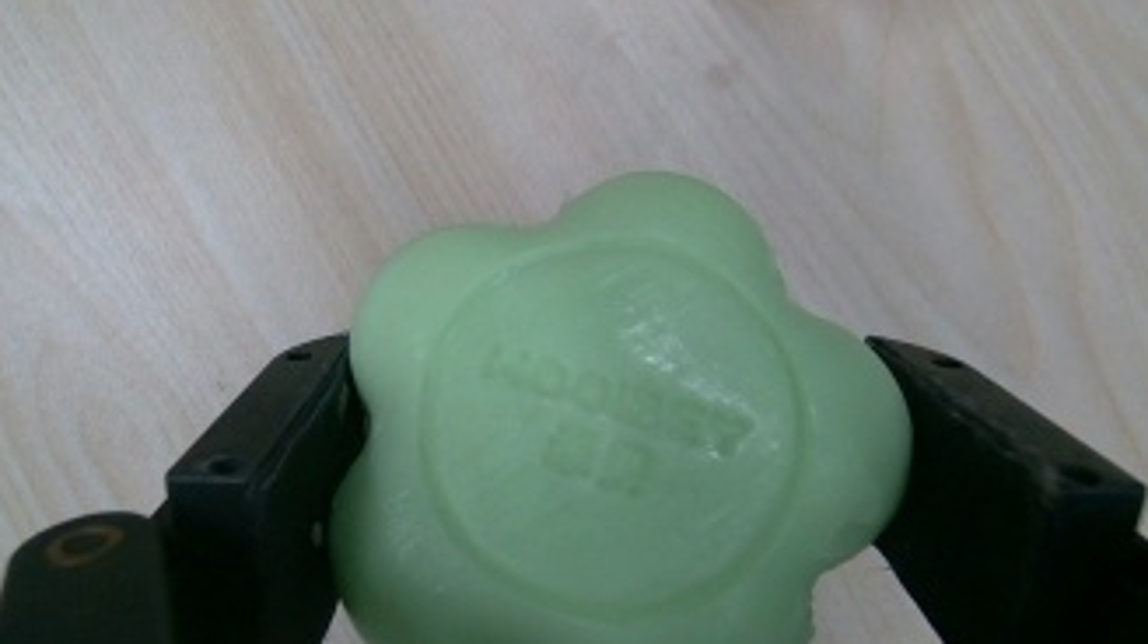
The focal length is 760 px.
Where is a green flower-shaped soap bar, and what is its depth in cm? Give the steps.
Location: (631, 463)
Opposite edges: (351, 353), (868, 541)
Size in the image = sqrt((868 - 351)**2 + (541 - 353)**2) = 550 px
True size ~ 5.6 cm
Depth = focal length * true size / size in the image = 760 * 5.6 / 550 = 7.7 cm
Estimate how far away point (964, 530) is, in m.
0.076
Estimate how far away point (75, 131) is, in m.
0.149
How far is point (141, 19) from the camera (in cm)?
15.1
